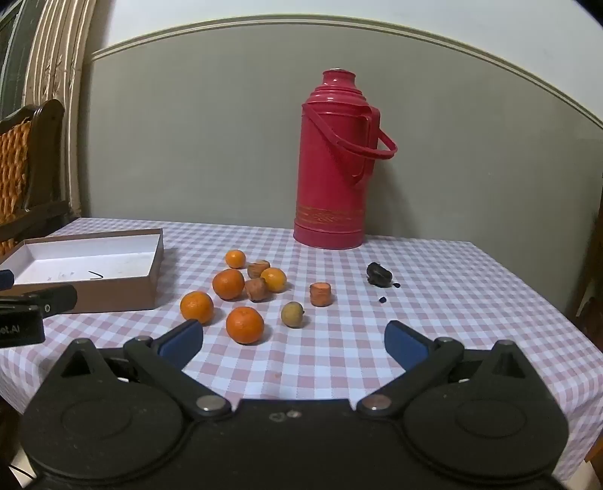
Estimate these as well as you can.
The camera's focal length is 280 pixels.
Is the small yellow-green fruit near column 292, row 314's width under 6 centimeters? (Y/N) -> Y.
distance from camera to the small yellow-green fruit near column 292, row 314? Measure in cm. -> About 30.3 centimeters.
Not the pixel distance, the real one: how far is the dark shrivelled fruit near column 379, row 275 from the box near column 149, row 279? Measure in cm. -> About 31.5 centimeters.
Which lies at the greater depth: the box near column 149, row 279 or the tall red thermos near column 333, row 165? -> The tall red thermos.
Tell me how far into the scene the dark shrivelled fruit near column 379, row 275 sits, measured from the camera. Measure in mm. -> About 403 millimeters.
